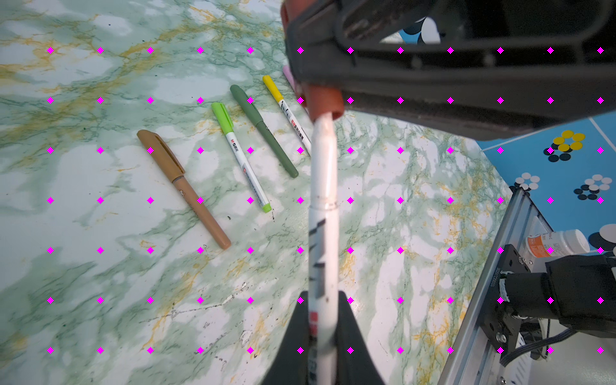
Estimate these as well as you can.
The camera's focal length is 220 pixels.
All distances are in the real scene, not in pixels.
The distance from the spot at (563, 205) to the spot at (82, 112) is 887 mm.
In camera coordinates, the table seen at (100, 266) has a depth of 175 mm.
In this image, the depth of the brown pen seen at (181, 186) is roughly 212 mm.
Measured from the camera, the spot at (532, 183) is 554 mm away.
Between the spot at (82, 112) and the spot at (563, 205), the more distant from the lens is the spot at (563, 205).
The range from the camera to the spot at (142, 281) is 183 mm.
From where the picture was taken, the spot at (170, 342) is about 177 mm away.
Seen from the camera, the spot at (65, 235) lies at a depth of 173 mm.
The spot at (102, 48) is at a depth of 235 mm.
